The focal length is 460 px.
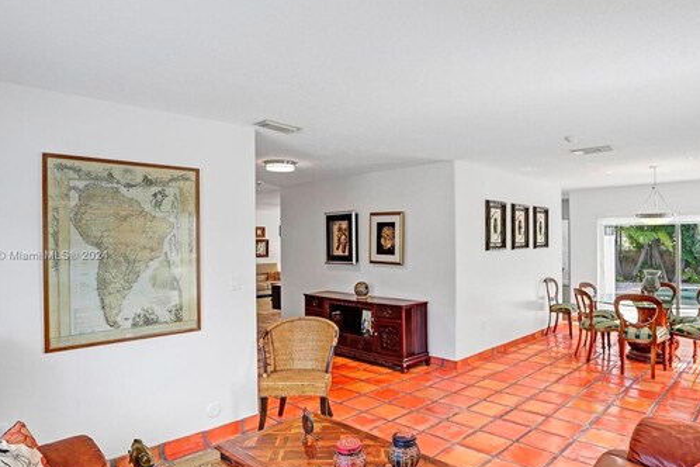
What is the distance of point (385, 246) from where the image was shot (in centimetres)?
577

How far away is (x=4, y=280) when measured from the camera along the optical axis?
2655mm

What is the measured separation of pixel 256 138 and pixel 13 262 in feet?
6.50

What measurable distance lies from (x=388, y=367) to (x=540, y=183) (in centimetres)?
370

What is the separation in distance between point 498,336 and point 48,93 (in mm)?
5134

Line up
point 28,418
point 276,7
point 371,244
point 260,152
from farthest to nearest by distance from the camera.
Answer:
point 371,244 → point 260,152 → point 28,418 → point 276,7

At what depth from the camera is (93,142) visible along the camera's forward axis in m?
2.98

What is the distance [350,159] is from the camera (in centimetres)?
503

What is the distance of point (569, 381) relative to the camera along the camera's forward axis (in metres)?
4.50

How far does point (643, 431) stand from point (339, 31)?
2235 millimetres

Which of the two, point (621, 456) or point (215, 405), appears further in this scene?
point (215, 405)

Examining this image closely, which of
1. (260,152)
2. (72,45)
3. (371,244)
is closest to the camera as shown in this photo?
(72,45)

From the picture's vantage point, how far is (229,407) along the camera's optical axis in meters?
3.49

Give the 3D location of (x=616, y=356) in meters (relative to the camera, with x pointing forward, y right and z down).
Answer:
(5.47, 3.31, 1.53)

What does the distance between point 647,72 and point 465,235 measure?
2.94 metres

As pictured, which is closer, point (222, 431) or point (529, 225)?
point (222, 431)

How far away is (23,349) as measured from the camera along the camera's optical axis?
2688 millimetres

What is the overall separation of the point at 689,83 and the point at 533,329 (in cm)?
464

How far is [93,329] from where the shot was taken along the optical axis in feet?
9.61

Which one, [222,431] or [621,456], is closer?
[621,456]

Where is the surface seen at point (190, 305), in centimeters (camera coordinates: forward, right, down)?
(331, -112, 52)

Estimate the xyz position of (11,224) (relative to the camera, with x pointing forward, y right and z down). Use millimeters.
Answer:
(2688, -1868, -45)

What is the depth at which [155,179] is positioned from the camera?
10.5ft
